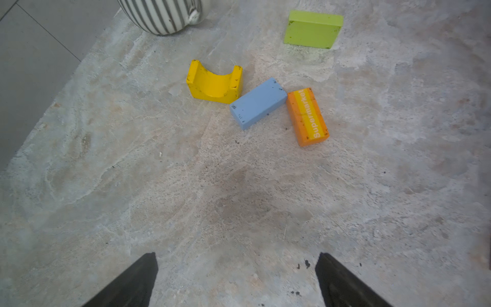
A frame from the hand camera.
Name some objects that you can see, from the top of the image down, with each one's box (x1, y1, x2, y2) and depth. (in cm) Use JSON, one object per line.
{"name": "green block", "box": [284, 10, 343, 48], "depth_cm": 20.4}
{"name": "yellow curved block", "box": [186, 60, 243, 104], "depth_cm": 19.9}
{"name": "blue block", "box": [230, 78, 287, 130], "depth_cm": 19.1}
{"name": "orange block", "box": [286, 88, 329, 147], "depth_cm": 18.2}

